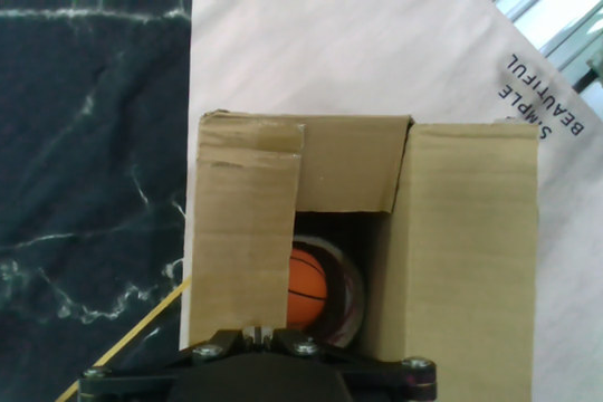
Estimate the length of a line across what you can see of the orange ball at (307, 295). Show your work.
Physical size ≈ 4.8 cm
Edge pixels: (306, 325), (309, 254)
Apparent size = √((309 − 306)² + (325 − 254)²) = 71 px
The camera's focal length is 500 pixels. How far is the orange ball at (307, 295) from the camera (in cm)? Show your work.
Distance = focal length × physical size / apparent size = 500 × 4.8 / 71 = 33.8 cm
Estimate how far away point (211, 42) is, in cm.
39.6
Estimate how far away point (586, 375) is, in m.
0.41
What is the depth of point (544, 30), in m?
0.42
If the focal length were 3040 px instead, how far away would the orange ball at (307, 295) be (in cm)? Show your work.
Distance = focal length × physical size / apparent size = 3040 × 4.8 / 71 = 205.5 cm
